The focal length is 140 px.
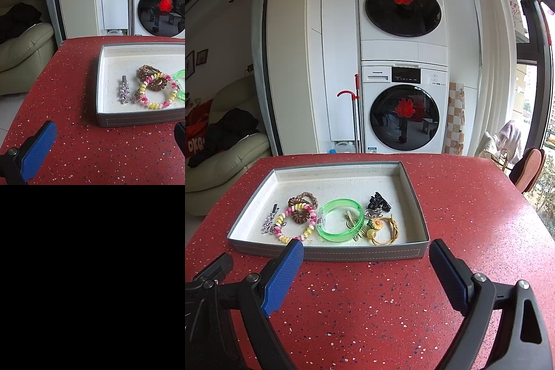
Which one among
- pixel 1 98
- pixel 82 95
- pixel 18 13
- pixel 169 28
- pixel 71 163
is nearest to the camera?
pixel 71 163

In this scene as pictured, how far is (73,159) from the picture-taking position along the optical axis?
182mm

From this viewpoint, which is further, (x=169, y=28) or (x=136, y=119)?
(x=169, y=28)

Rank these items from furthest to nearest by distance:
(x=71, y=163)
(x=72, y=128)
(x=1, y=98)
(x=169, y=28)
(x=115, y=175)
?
(x=1, y=98)
(x=169, y=28)
(x=72, y=128)
(x=71, y=163)
(x=115, y=175)

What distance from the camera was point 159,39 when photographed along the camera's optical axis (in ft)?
1.345

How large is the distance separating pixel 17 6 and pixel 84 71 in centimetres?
119.3

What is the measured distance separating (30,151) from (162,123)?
7.45 inches

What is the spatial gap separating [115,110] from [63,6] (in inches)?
36.62

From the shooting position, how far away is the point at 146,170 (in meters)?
0.151

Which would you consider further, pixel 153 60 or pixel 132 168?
pixel 153 60

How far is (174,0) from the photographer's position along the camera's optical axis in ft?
2.742

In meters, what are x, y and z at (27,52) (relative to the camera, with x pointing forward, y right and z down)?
(0.772, -0.407, -0.232)

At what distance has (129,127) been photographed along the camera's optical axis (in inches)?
8.03

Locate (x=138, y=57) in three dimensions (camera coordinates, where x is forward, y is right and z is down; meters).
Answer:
(0.332, 0.115, -0.089)

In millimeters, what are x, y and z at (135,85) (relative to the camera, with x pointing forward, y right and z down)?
(260, 82, -12)

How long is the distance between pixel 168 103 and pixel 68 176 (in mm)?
190

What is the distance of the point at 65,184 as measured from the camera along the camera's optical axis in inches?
6.18

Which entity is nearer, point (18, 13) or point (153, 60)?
point (153, 60)

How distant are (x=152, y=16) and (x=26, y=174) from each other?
1291 millimetres

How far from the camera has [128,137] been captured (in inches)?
7.59

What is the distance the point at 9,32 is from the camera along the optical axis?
0.904 m

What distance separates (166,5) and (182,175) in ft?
4.072

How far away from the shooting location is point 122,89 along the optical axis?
25.1cm
